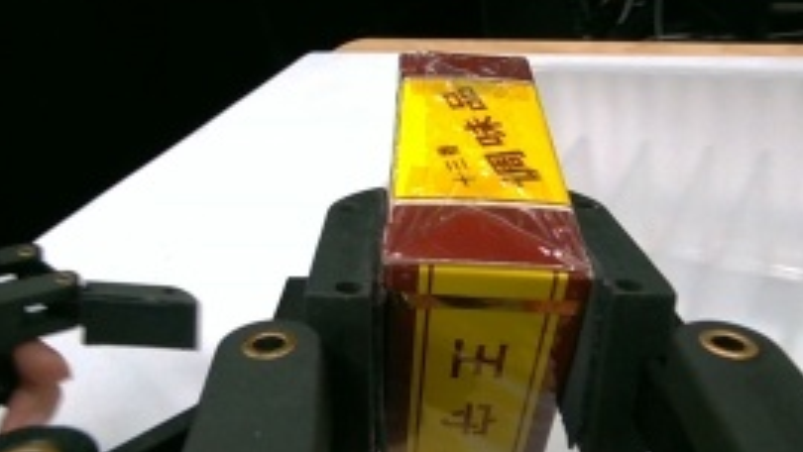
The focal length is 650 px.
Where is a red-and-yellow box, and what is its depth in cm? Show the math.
Location: (486, 257)
Edges: (390, 313), (580, 315)
Apparent span = √((580 - 390)² + (315 - 313)²) = 190 px
Physical span ≈ 2.4 cm
Depth = focal length · physical span / apparent span = 650 · 2.4 / 190 = 8.2 cm
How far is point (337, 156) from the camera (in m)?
0.474
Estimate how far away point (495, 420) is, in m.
0.091
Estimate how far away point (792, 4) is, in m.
1.732
